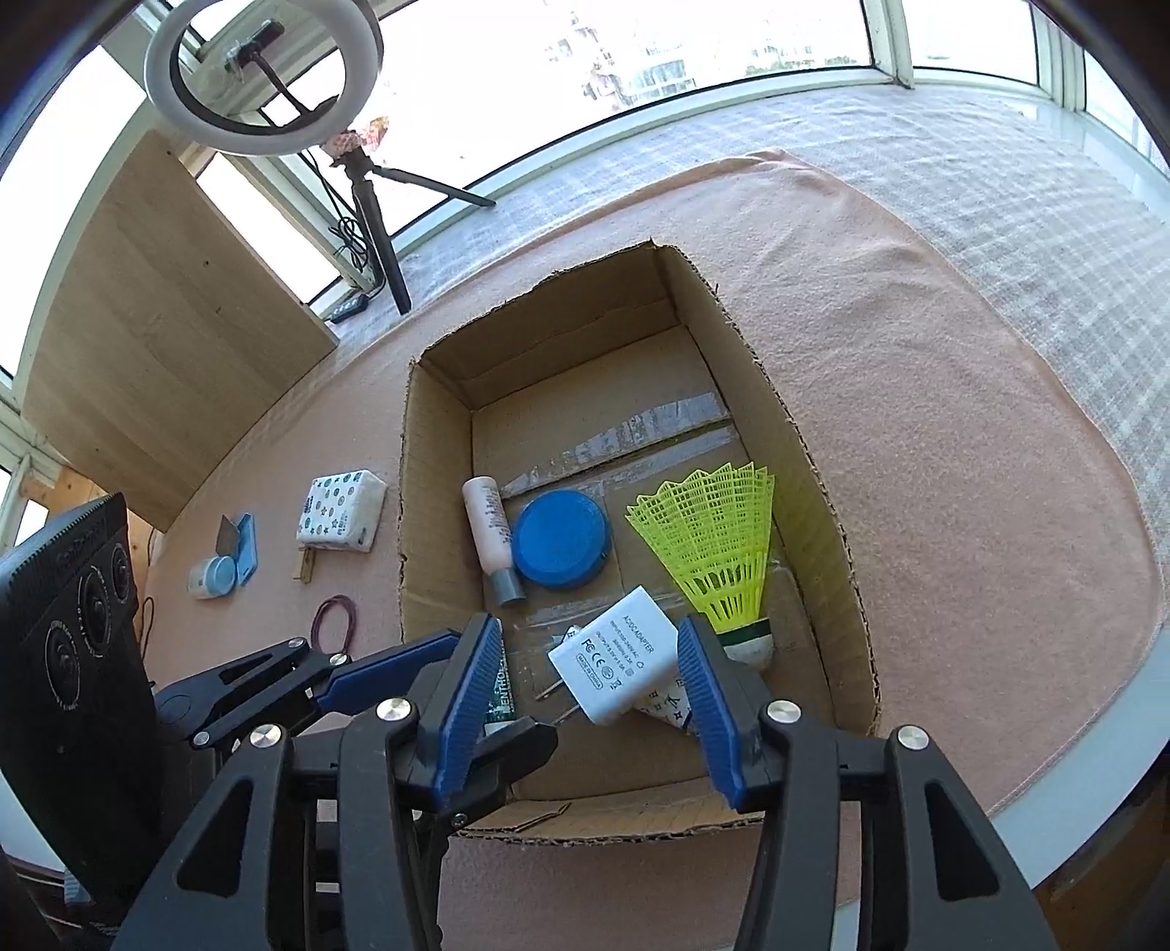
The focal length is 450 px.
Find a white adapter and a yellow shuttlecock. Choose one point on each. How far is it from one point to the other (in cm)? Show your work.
White adapter: pixel (627, 648), depth ≈ 15.8 cm
Yellow shuttlecock: pixel (708, 523), depth ≈ 16.3 cm
Difference across the image ≈ 5.4 cm
Depth difference = 16.3 - 15.8 = 0.5 cm
Distance = √(difference across the image² + depth difference²) = √(5.4² + 0.5²) = 5.4 cm
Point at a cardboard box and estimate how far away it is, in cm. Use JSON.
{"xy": [615, 381], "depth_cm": 25.5}
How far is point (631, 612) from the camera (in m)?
0.16
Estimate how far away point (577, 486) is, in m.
0.24
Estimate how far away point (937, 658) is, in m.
0.14
